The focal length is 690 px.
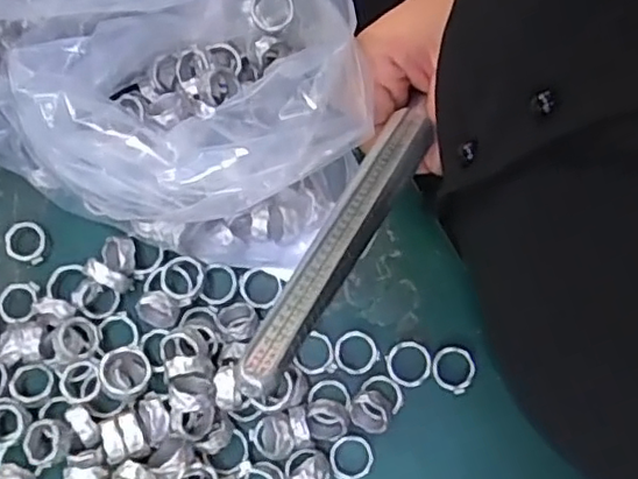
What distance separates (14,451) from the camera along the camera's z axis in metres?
0.331

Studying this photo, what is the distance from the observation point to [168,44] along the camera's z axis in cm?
33.8

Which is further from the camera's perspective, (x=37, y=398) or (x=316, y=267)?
(x=37, y=398)

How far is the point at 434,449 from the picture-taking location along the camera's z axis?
13.06 inches

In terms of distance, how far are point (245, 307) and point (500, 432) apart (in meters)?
0.137

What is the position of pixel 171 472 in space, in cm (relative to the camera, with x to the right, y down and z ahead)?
(-6.7, 10.6, 31.6)

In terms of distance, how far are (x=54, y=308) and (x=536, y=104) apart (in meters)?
0.237

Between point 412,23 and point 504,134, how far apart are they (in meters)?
0.109

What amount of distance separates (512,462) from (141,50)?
0.865 ft

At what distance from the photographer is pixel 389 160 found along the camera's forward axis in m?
0.282

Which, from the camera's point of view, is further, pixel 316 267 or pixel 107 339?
pixel 107 339

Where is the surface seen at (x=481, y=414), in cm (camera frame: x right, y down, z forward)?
(7.9, 8.5, 33.4)

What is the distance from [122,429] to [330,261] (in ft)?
0.518

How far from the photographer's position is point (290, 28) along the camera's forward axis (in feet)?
1.120

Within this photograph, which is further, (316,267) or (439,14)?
(439,14)

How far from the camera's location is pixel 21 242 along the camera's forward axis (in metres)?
0.356

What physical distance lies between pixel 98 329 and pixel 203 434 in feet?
0.243

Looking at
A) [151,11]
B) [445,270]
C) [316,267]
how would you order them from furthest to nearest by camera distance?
[445,270]
[151,11]
[316,267]

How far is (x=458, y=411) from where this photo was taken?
336 millimetres

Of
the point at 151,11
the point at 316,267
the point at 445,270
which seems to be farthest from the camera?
the point at 445,270

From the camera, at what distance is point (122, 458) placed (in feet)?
1.054

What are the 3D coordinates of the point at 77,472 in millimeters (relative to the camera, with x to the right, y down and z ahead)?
(-110, 106, 318)

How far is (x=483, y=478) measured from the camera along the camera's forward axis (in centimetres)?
32.5
